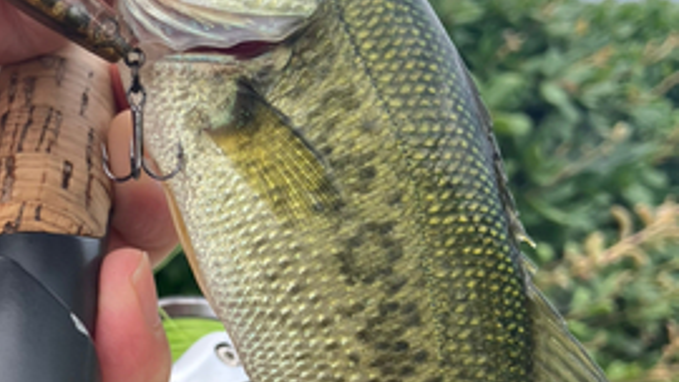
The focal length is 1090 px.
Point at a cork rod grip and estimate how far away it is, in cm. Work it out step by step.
Pixel: (44, 152)
Edge pixels: (18, 232), (76, 49)
Size in the image = sqrt((76 - 18)**2 + (232 - 49)**2) = 192 px
Real size ~ 4.1 cm
Distance from the camera = focal length * real size / size in the image = 1090 * 4.1 / 192 = 23.3 cm
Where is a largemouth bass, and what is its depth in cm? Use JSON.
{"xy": [360, 290], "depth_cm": 22.4}
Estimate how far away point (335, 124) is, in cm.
22.7
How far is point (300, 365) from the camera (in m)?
0.226
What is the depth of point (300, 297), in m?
0.225
